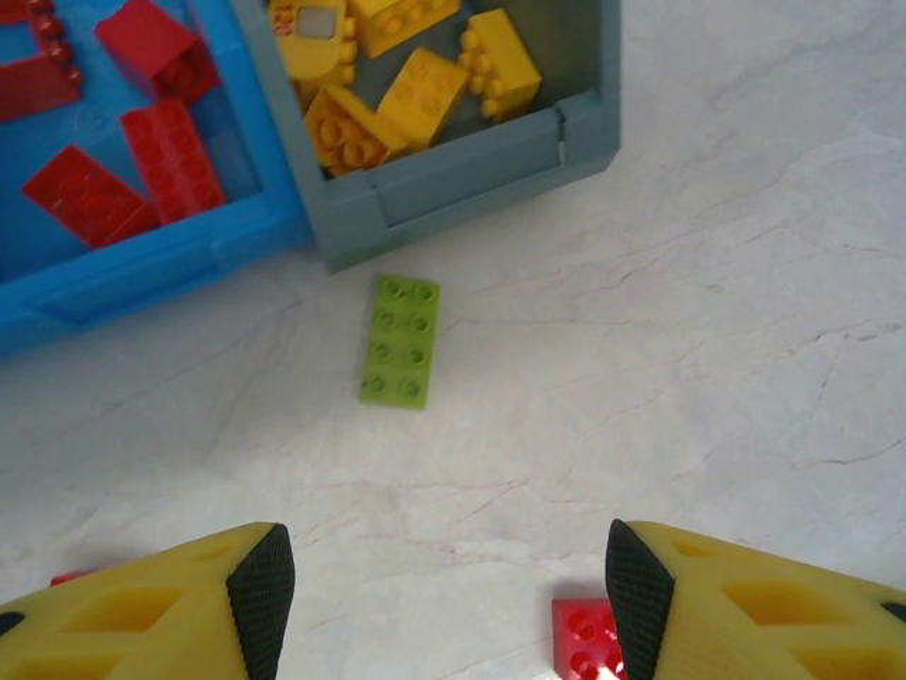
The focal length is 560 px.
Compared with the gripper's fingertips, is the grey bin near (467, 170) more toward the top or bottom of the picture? The grey bin near (467, 170) is closer to the top edge than the gripper's fingertips.
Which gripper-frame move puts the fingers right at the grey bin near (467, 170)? Looks like 1.0 centimetres to the right, 3.2 centimetres up and 18.6 centimetres forward.
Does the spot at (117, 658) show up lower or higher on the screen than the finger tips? In the picture, the spot at (117, 658) appears lower than the finger tips.
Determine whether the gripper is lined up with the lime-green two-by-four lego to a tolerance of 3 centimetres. No
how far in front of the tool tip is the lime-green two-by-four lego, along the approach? That'd be 17.4 centimetres.
